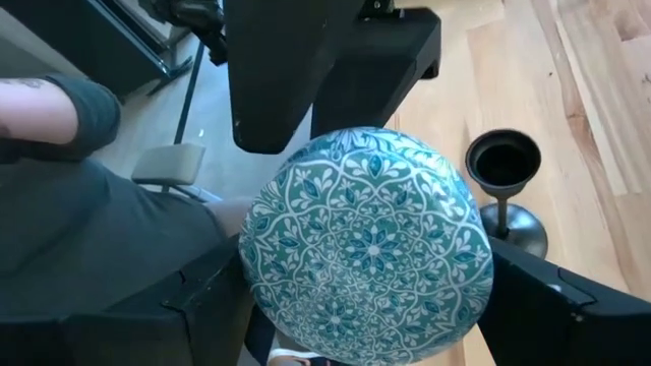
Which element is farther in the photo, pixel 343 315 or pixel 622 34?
pixel 622 34

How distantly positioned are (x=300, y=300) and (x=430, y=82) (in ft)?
1.14

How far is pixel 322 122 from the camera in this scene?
113 mm

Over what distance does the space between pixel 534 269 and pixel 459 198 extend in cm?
2.4

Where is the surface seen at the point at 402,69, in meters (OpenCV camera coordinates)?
(0.025, -0.040, 0.116)

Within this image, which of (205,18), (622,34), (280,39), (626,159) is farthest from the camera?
(205,18)

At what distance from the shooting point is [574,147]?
289 millimetres

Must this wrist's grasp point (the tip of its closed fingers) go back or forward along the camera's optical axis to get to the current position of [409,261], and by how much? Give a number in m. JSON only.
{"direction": "back", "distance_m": 0.034}

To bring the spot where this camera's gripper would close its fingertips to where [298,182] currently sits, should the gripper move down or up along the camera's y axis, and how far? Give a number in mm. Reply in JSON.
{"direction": "up", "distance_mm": 18}

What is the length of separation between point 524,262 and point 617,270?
24.5cm

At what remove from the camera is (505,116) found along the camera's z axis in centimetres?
32.6

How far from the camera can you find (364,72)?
11.5cm

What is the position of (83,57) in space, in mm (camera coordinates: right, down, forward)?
(-1750, -878, 2292)

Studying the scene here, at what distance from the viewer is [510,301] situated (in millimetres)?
77

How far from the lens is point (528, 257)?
81mm

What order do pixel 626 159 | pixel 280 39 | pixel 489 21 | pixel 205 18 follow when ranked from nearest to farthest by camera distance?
pixel 280 39 < pixel 626 159 < pixel 489 21 < pixel 205 18

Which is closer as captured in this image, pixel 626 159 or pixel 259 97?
pixel 259 97

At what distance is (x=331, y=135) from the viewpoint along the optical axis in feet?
0.26

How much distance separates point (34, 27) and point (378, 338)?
2909 mm

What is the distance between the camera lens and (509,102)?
0.33 metres

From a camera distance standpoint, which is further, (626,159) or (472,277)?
(626,159)

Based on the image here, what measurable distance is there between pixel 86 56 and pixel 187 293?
2.94 m

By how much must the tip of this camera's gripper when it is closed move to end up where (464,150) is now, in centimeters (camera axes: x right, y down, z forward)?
(12.3, -5.0, 22.3)

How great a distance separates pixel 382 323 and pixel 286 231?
0.03 meters

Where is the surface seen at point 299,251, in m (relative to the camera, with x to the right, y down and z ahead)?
(-0.008, 0.017, 0.079)

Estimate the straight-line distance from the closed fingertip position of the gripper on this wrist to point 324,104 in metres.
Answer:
0.05

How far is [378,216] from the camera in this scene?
0.07 meters
